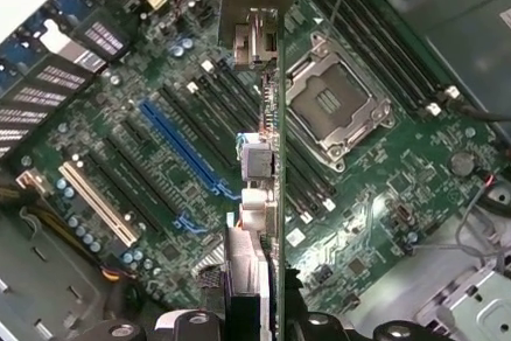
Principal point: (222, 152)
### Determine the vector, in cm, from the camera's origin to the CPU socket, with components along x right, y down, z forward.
[9.4, -3.8, 38.2]

